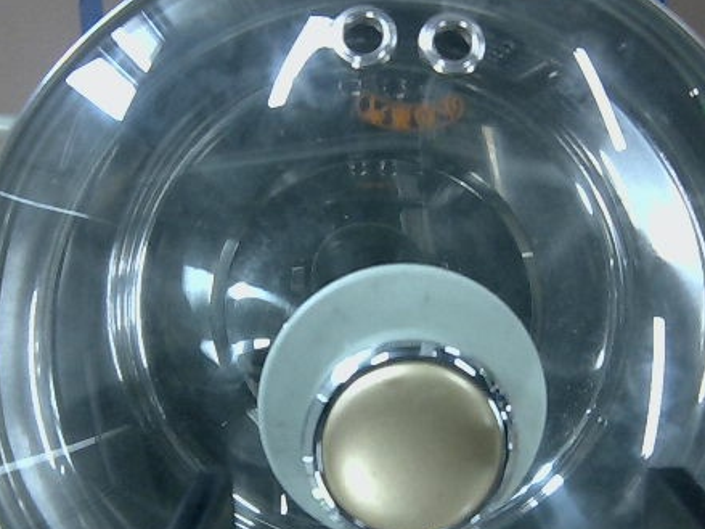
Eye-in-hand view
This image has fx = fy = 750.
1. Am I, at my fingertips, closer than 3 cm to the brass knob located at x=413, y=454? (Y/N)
Y
